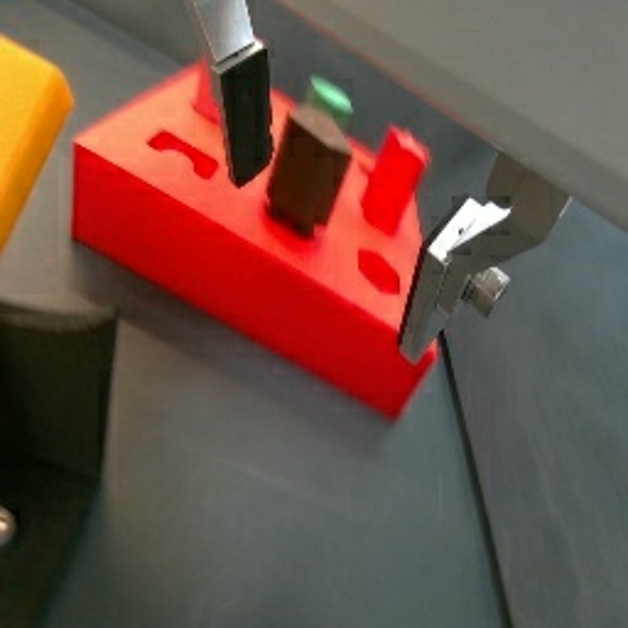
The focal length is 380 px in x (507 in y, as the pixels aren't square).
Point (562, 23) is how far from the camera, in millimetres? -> 48 mm
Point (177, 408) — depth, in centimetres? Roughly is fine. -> 20 cm
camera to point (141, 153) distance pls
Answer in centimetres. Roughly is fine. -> 23 cm
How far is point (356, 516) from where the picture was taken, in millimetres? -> 203 mm
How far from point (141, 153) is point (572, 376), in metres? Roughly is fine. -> 0.30 m
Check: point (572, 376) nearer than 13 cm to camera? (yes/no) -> no
